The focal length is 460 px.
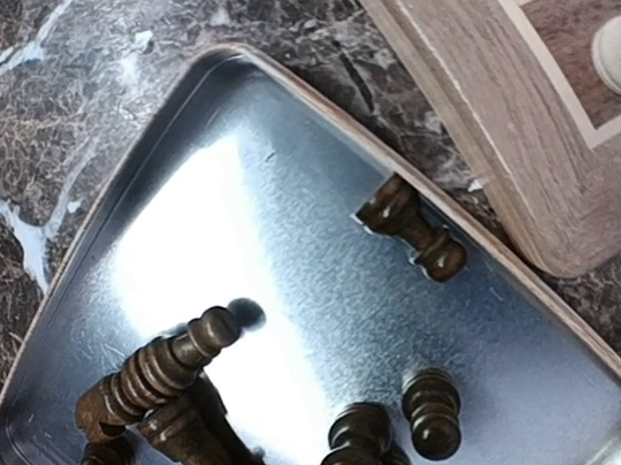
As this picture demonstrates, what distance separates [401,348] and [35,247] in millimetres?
119

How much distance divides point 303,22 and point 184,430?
0.370 ft

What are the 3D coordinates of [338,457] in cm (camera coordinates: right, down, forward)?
(0.6, 5.0, 9.5)

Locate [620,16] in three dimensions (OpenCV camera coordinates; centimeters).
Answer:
(6.6, -4.9, 7.7)

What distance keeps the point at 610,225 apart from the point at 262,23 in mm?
99

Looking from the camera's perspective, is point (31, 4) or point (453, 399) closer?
point (453, 399)

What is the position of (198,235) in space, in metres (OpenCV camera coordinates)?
(-0.030, 0.001, 0.122)

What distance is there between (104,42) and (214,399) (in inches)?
4.45

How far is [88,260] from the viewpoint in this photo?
0.128m

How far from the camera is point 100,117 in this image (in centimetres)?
12.7

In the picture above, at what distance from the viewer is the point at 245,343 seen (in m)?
0.122

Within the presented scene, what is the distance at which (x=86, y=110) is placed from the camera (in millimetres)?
128

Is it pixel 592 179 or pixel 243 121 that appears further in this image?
pixel 243 121

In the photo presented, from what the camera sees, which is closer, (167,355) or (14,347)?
(167,355)

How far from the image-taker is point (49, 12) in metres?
0.129

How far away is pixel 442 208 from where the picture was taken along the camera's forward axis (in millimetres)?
96

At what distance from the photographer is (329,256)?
0.116 metres

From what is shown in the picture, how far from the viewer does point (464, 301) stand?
0.111 m

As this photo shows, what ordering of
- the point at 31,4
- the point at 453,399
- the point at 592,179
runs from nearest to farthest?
the point at 592,179, the point at 453,399, the point at 31,4

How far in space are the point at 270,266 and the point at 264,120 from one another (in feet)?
0.124

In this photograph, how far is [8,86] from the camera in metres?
0.134

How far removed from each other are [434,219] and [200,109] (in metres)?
0.067

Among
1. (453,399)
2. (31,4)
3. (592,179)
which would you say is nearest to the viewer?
(592,179)
